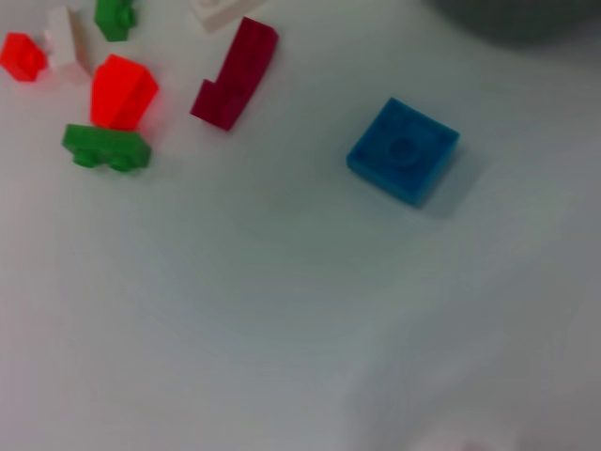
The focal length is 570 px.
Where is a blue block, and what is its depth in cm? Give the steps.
Position in the image: (404, 152)
Edges: (381, 187), (424, 115)
Apparent span = sqrt((424 - 381)**2 + (187 - 115)**2) = 84 px
True span ~ 3.3 cm
Depth = focal length * true span / apparent span = 570 * 3.3 / 84 = 22.4 cm
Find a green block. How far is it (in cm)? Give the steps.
Position in the image: (124, 150)
Edges: (62, 143), (149, 154)
Apparent span = sqrt((149 - 62)**2 + (154 - 143)**2) = 88 px
True span ~ 3.5 cm
Depth = focal length * true span / apparent span = 570 * 3.5 / 88 = 22.7 cm
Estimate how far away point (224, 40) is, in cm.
26.2
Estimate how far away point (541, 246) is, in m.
0.21
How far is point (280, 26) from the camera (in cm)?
26.1
